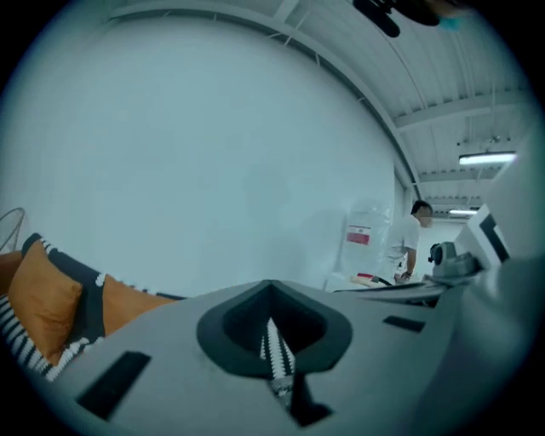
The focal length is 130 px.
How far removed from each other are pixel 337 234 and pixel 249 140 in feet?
2.585

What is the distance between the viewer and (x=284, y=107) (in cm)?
64.4

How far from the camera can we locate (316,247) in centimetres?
74.7

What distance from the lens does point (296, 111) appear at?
68.0cm

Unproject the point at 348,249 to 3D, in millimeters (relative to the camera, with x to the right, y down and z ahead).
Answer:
(461, 193, 703)

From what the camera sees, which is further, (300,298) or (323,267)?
(323,267)

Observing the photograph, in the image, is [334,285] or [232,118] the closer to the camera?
[232,118]

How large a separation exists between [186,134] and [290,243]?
0.730m

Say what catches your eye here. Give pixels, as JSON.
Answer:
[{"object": "person", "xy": [415, 237]}]

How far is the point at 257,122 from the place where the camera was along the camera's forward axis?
580mm

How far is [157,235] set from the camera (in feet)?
1.360

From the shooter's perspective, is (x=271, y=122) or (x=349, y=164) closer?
(x=271, y=122)

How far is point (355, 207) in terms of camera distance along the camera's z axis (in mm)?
741

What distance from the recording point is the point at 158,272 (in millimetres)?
409

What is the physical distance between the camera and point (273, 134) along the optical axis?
24.39 inches

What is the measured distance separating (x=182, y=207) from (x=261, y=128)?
54.0cm

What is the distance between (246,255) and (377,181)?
1454mm

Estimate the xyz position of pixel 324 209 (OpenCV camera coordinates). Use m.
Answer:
(0.327, -0.057, 0.771)
